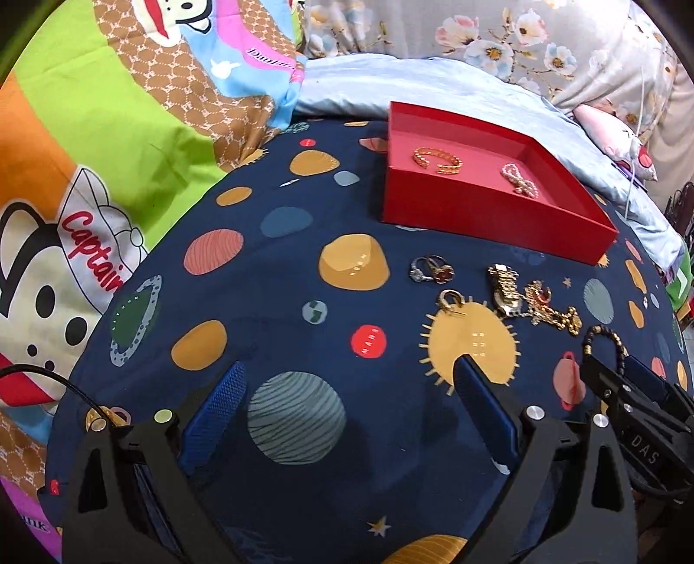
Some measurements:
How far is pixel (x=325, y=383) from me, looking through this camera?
~12.7 centimeters
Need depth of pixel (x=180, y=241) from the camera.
~19.0 centimeters
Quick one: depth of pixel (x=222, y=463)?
~9.5 centimeters
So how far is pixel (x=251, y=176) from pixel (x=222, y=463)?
~26.0 centimeters
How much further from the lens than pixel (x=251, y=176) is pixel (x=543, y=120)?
~31.0 centimeters
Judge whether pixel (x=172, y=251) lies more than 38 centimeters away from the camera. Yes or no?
No
